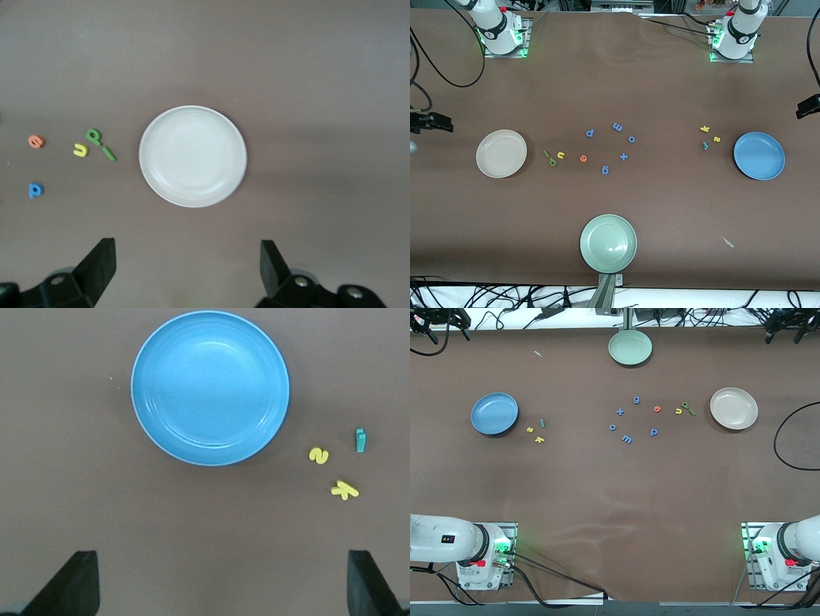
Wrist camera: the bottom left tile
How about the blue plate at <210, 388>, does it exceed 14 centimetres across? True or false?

True.

